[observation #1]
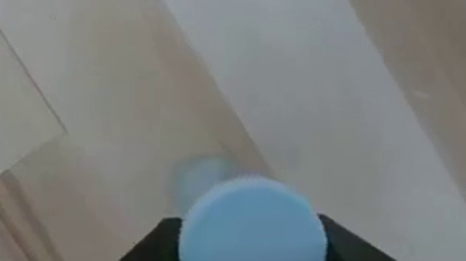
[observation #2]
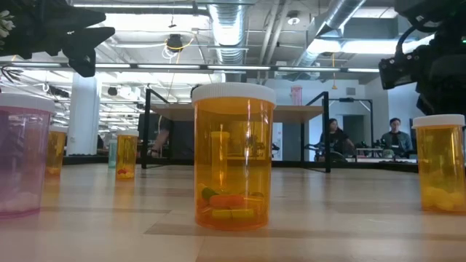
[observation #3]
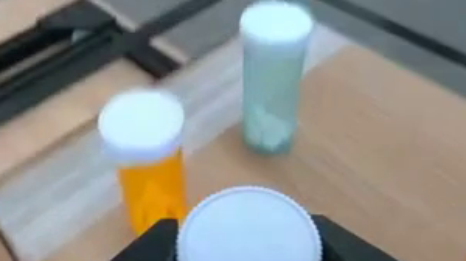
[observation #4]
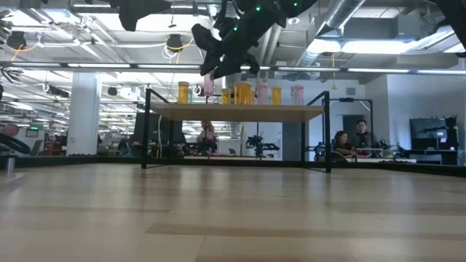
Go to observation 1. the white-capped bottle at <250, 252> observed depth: 3.3 in
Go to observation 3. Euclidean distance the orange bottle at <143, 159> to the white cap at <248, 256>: 2.7 in
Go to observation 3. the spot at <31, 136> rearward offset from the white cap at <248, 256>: 13.5 in
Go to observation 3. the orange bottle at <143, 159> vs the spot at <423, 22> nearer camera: the orange bottle at <143, 159>
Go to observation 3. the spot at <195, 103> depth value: 9.7 in
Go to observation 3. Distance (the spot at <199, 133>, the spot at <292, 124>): 1.7 in
